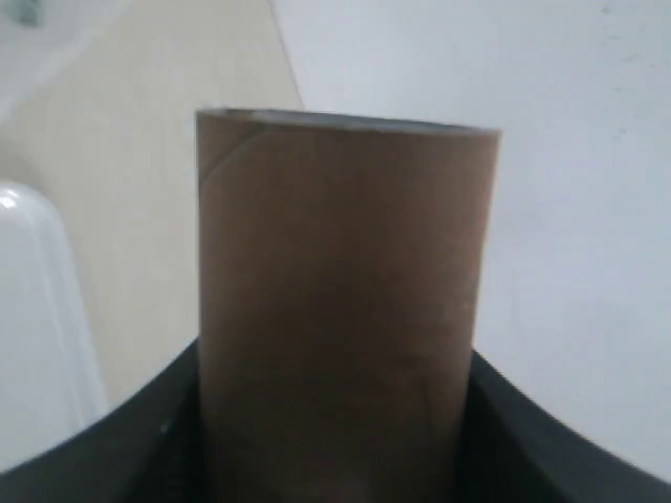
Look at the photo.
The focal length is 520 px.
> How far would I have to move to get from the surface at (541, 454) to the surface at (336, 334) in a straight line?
32 millimetres
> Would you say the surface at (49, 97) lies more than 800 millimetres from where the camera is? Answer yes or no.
No
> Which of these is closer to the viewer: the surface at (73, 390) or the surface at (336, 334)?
The surface at (336, 334)
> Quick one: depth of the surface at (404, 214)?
70 millimetres
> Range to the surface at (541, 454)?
72 millimetres
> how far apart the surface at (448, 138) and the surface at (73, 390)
276 millimetres
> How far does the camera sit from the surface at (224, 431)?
82 millimetres
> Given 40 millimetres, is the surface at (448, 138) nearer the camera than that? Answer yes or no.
No
